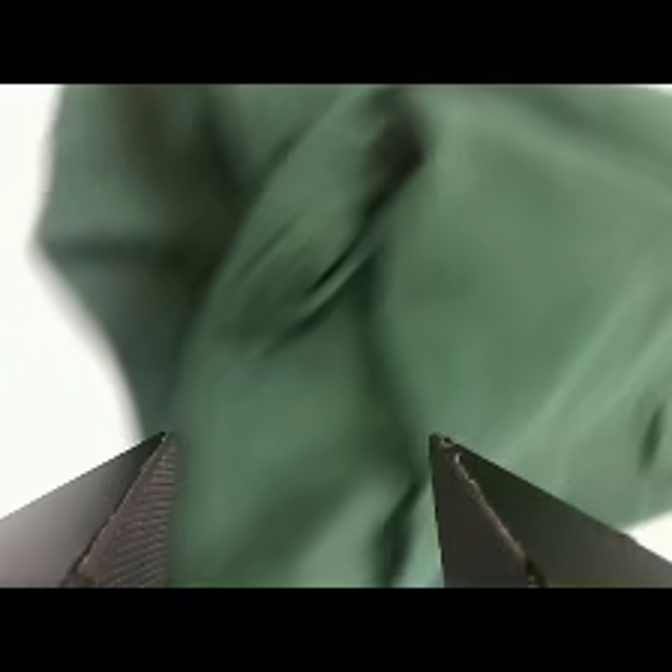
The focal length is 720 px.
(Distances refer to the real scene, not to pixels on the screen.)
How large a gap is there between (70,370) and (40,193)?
0.146 feet

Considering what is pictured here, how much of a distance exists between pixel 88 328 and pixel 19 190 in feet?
0.122

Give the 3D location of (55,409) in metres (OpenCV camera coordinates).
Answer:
(-0.066, 0.016, 0.185)

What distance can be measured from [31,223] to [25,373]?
37 millimetres

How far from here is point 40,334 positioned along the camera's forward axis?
17.9 centimetres

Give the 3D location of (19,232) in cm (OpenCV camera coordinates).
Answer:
(-7.0, -2.7, 17.2)

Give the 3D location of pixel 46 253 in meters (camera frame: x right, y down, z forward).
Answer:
(-0.065, -0.023, 0.176)

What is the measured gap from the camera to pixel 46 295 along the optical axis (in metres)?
0.178

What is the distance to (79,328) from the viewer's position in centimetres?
18.3

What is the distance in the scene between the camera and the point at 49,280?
0.177 metres

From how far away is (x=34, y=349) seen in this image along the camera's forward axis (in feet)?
0.588

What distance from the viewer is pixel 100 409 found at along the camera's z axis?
0.190m

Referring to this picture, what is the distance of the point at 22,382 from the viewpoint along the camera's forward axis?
18.0 centimetres

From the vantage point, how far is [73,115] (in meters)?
0.171

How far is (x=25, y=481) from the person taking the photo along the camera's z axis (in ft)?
0.605

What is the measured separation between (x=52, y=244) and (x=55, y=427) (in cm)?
4.7
